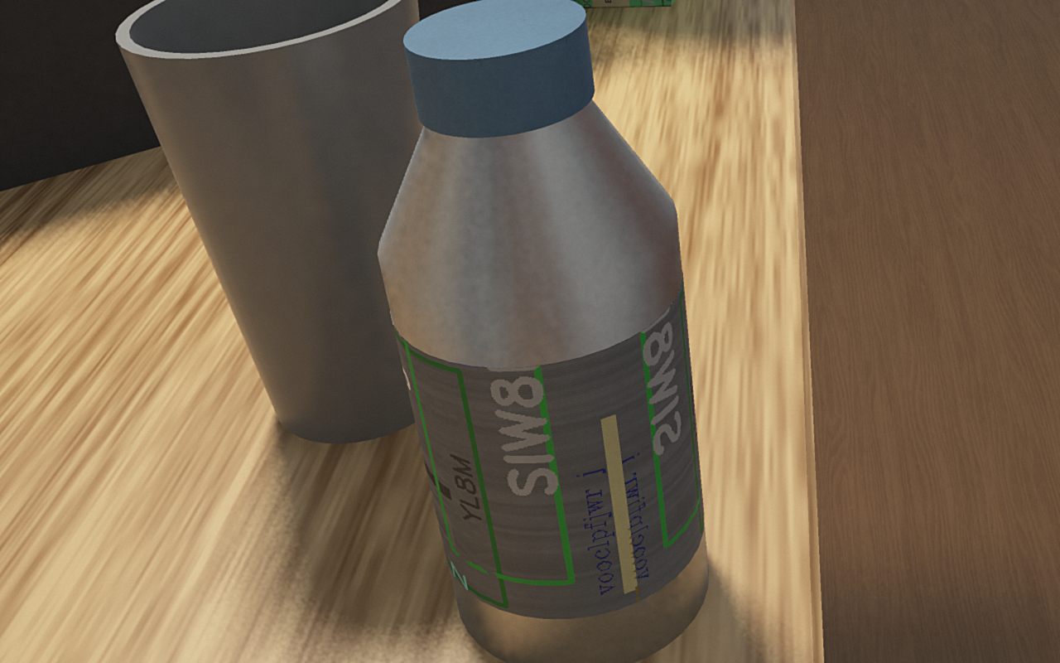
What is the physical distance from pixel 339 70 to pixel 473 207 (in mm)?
79

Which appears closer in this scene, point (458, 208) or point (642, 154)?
point (458, 208)

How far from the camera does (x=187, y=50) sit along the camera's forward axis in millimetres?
312

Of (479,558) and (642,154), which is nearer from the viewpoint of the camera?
(479,558)

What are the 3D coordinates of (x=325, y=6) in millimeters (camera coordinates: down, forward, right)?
(-81, 320, -51)

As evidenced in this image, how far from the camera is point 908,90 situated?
2.726 m

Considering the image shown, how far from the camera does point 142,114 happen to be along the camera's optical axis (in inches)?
20.22

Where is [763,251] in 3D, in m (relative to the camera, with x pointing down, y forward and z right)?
(-0.024, 0.379, 0.069)

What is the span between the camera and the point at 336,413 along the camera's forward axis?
0.320 m

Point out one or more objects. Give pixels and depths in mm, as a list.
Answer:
- cup [291,185]: 280 mm

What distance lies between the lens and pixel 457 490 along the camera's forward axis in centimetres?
23.4

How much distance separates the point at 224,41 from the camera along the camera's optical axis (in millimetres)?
319

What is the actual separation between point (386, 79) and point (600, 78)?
0.821 ft

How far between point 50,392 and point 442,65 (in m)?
0.218

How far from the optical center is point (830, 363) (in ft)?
6.273

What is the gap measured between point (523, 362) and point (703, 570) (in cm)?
7.4

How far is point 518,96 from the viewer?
199 mm

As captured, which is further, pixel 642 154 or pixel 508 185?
pixel 642 154
